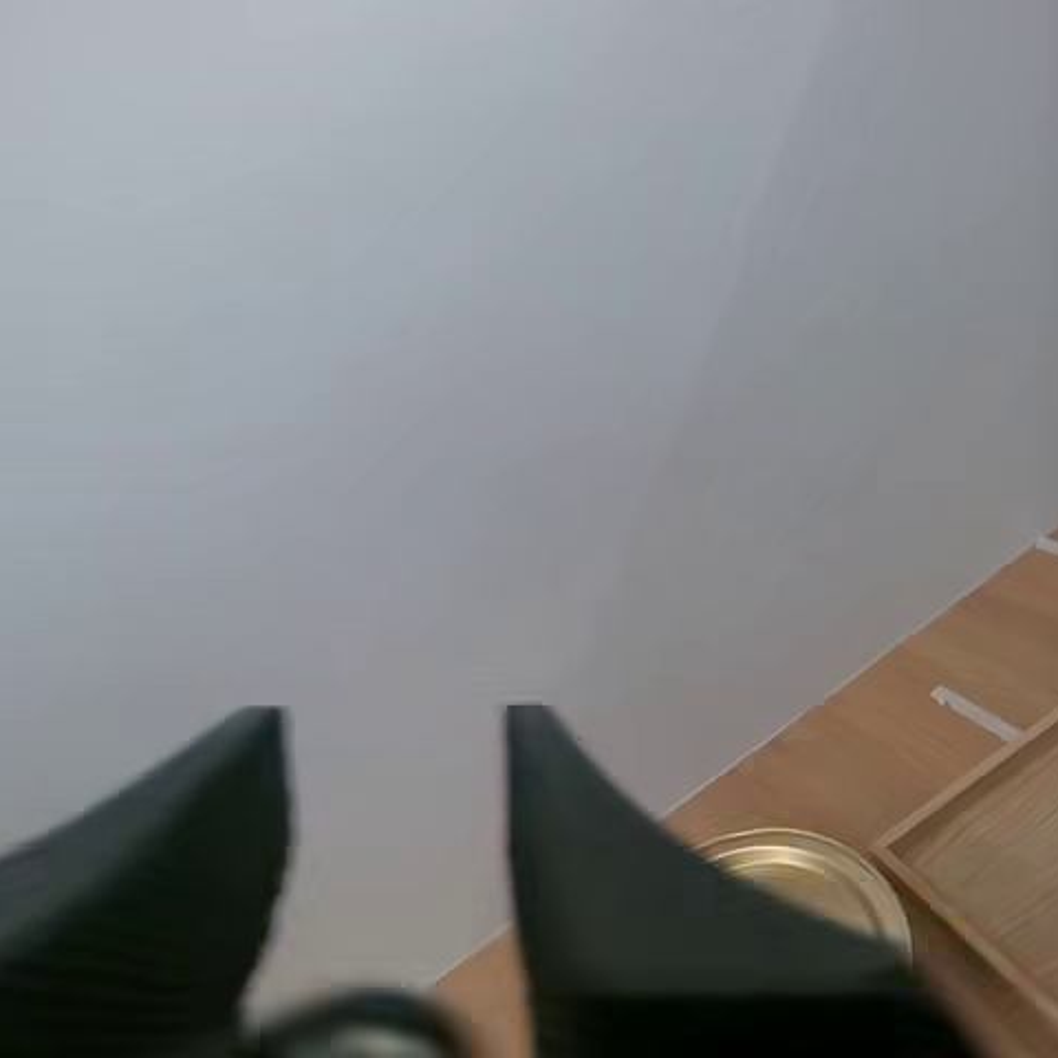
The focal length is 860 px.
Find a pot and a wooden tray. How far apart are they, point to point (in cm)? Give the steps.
Pot: pixel (805, 871), depth ≈ 48.7 cm
Wooden tray: pixel (1034, 847), depth ≈ 49.2 cm
Offset in the image plane ≈ 13.5 cm
Depth offset = 49.2 − 48.7 = 0.5 cm
Total distance = √(offset in the image plane² + depth offset²) = √(13.5² + 0.5²) = 13.5 cm
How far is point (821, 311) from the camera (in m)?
0.587
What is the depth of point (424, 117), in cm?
47.0
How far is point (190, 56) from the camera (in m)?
0.428
